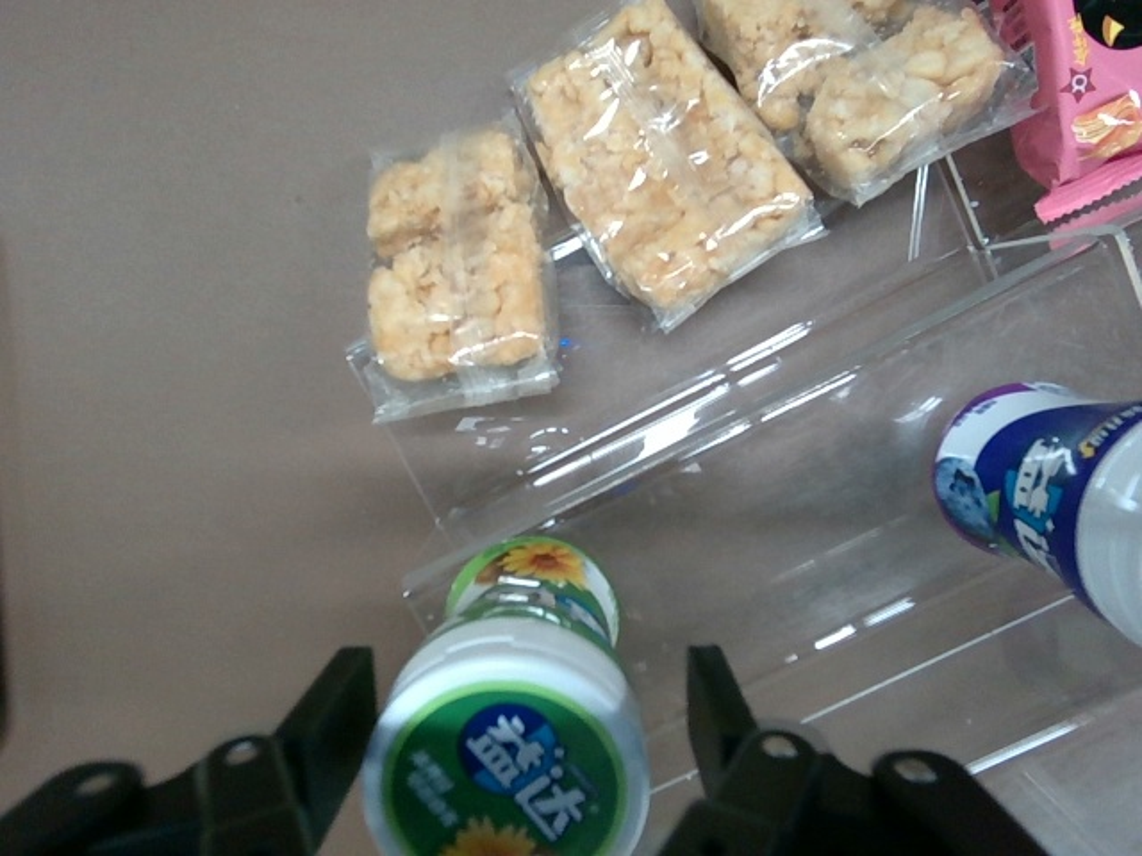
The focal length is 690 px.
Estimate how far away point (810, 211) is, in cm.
22.5
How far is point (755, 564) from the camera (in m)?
0.296
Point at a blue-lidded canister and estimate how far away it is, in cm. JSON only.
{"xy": [1046, 502], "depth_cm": 15.0}
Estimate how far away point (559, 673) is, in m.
0.125
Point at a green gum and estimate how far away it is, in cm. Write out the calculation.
Pixel: (514, 716)
Opposite edges: (389, 697), (634, 697)
Size in the image = 634 − 389 = 245 px
True size ≈ 4.6 cm
Depth = focal length × true size / size in the image = 690 × 4.6 / 245 = 13.0 cm
